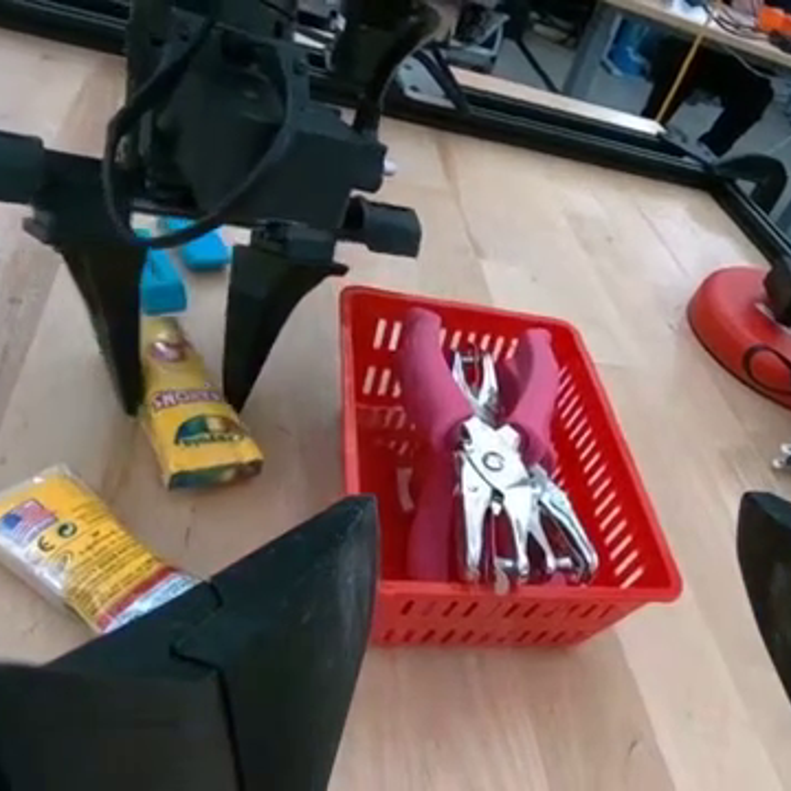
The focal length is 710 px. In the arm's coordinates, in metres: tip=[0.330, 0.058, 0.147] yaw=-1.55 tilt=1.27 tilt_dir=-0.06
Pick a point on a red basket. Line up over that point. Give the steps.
Red basket: at (433, 614)
Going straight down, the gripper lands: below the picture
Gap right in the picture ≈ 0.002 m
Gap up in the picture ≈ 0.062 m
Picture right, in the arm's axes = (cos(yaw), sin(yaw)) = (cos(-1.55), sin(-1.55)) = (0.021, -1.000)
Picture up, in the arm's axes = (-sin(yaw), cos(yaw)) = (1.000, 0.021)
Move = gap right · picture right + gap up · picture up = 0.002 · (0.021, -1.000) + 0.062 · (1.000, 0.021) = (0.062, -0.001) m
Target = tip + move = (0.330, 0.058) + (0.062, -0.001) = (0.392, 0.057) m
Distance to move = √(0.062² + (-0.001)²) = 0.062 m
Already lined up (within 0.02 m)? 0.062 ≥ 0.02, so no
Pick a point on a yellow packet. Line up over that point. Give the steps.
Yellow packet: at (49, 528)
Going straight down, the gripper lands: below the picture
Gap right in the picture ≈ -0.121 m
Gap up in the picture ≈ 0.075 m
Picture right, in the arm's axes = (cos(yaw), sin(yaw)) = (cos(-1.55), sin(-1.55)) = (0.021, -1.000)
Picture up, in the arm's axes = (-sin(yaw), cos(yaw)) = (1.000, 0.021)
Move = gap right · picture right + gap up · picture up = -0.121 · (0.021, -1.000) + 0.075 · (1.000, 0.021) = (0.072, 0.123) m
Target = tip + move = (0.330, 0.058) + (0.072, 0.123) = (0.402, 0.181) m
Distance to move = √(0.072² + 0.123²) = 0.143 m
Already lined up (within 0.02 m)? 0.143 ≥ 0.02, so no
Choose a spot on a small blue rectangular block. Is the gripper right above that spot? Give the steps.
Small blue rectangular block: at (161, 284)
Going straight down, the gripper lands: below the picture
Gap right in the picture ≈ -0.139 m
Gap up in the picture ≈ 0.225 m
Picture right, in the arm's axes = (cos(yaw), sin(yaw)) = (cos(-1.55), sin(-1.55)) = (0.021, -1.000)
Picture up, in the arm's axes = (-sin(yaw), cos(yaw)) = (1.000, 0.021)
Move = gap right · picture right + gap up · picture up = -0.139 · (0.021, -1.000) + 0.225 · (1.000, 0.021) = (0.222, 0.144) m
Target = tip + move = (0.330, 0.058) + (0.222, 0.144) = (0.552, 0.202) m
Distance to move = √(0.222² + 0.144²) = 0.265 m
Lined up (within 0.02 m)? 0.265 ≥ 0.02, so no
